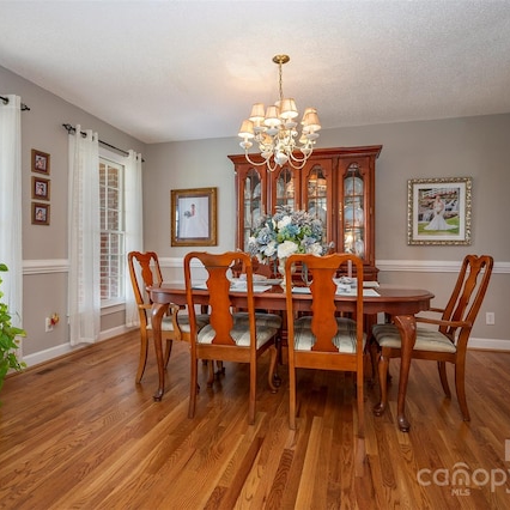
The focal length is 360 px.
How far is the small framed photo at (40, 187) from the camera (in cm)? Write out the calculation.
Endpoints: (40, 177), (40, 200)
True size ≈ 20.8 cm
Size in the image = 200 - 177 = 23 px
Distance from the camera = focal length × true size / size in the image = 360 × 20.8 / 23 = 325.6 cm
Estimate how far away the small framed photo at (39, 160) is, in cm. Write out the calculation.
Endpoints: (40, 150), (40, 174)
True size ≈ 21.2 cm
Size in the image = 174 - 150 = 24 px
Distance from the camera = focal length × true size / size in the image = 360 × 21.2 / 24 = 318.0 cm
